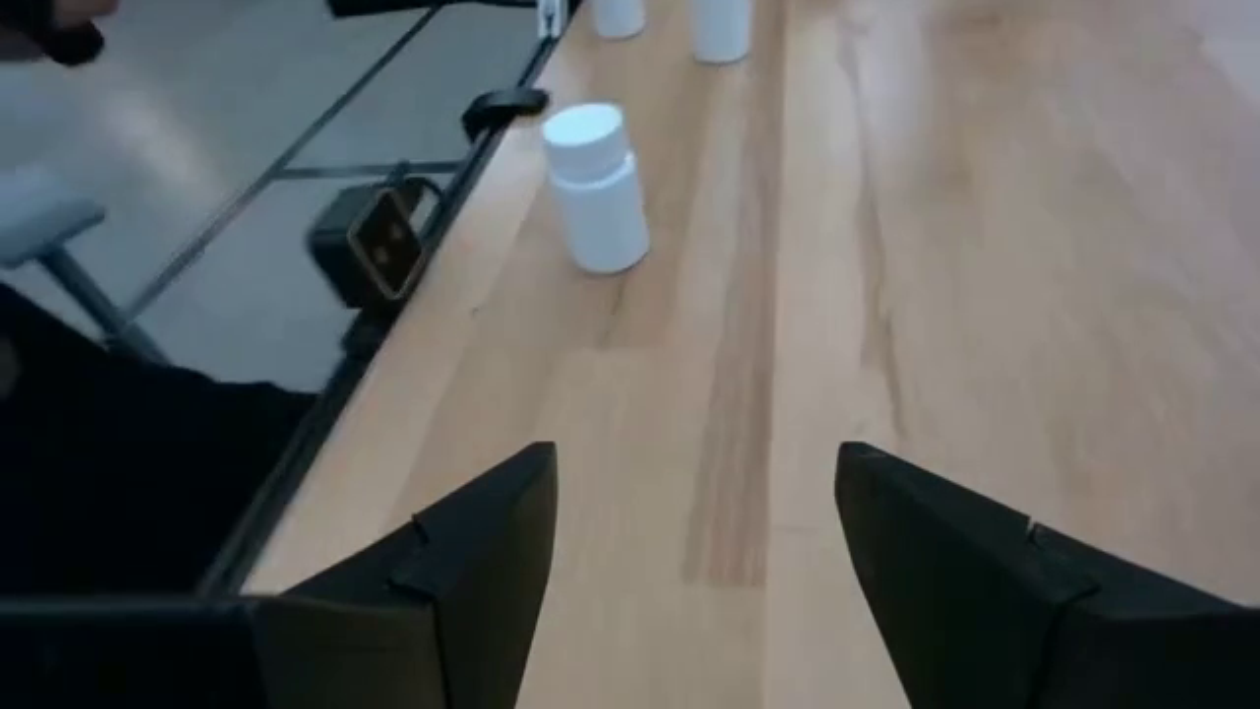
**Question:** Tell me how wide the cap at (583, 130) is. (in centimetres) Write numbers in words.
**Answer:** three centimetres

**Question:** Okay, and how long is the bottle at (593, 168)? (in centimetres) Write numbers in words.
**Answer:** eight centimetres

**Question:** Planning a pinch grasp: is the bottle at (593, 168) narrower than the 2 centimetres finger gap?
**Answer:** nope

